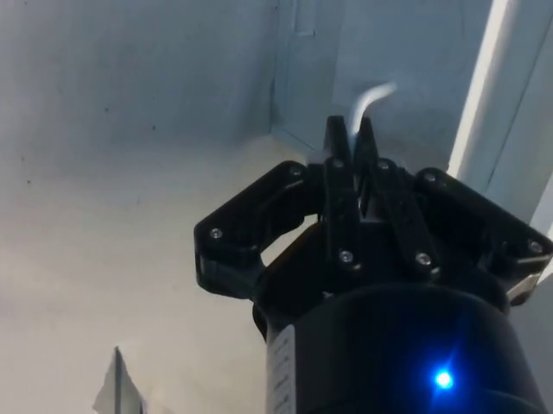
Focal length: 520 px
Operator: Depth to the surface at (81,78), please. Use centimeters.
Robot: Roughly 47.0 cm.
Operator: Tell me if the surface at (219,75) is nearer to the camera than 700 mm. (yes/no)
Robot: yes
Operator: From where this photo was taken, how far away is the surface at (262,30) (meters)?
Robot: Depth: 0.564 m.
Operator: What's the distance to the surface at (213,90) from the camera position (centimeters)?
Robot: Roughly 56.6 cm.
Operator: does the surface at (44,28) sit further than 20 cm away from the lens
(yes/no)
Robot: yes
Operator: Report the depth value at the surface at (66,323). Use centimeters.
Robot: Depth: 60.8 cm.
